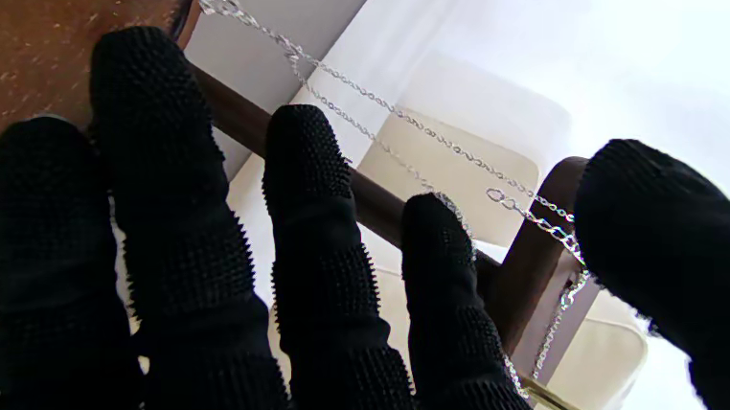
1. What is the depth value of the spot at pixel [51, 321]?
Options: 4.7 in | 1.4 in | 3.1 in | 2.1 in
3.1 in
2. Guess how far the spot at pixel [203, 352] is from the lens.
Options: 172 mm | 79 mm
79 mm
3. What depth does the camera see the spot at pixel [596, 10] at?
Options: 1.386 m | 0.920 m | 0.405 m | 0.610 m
0.405 m
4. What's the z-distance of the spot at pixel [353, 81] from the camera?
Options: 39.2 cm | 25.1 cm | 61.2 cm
39.2 cm
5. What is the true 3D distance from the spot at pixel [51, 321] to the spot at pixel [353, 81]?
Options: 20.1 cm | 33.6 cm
33.6 cm
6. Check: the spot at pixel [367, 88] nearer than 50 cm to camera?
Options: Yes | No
Yes
